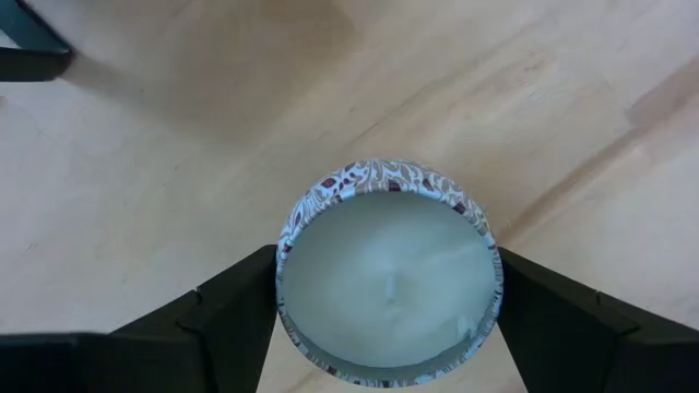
How far does the patterned tin at column 389, row 289 sit from the gripper fingertips in m?
Answer: 0.021 meters
